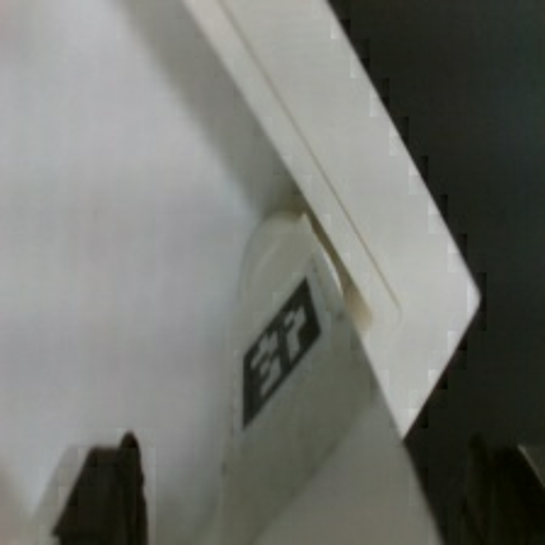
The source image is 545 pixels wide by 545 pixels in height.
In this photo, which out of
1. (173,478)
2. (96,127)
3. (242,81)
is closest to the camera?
(242,81)

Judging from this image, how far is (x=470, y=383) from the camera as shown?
168 mm

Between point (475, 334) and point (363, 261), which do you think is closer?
point (363, 261)

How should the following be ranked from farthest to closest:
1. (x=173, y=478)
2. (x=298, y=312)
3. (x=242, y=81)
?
(x=173, y=478) > (x=242, y=81) > (x=298, y=312)

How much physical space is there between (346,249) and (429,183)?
0.05 metres

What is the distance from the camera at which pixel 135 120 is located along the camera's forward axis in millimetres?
137

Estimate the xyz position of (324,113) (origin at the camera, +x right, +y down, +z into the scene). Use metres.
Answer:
(0.015, -0.026, 0.116)

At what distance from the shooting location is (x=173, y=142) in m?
0.14

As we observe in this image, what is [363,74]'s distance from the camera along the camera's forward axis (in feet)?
0.38

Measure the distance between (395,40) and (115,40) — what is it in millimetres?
100

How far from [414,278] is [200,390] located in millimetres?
84

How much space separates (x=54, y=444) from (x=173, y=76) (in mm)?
93

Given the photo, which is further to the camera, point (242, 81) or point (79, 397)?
point (79, 397)

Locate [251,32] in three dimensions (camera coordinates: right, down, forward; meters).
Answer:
(-0.007, -0.038, 0.111)

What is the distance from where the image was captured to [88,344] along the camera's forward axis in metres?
0.15

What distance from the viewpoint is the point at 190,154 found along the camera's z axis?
14.0cm

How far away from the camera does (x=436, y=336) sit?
13.1 cm

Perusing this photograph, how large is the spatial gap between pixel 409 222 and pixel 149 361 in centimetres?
10.0

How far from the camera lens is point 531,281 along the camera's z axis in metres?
0.16

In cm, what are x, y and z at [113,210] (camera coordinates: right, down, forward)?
(-5.9, -1.2, 14.0)

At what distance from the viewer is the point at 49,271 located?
14.1 cm
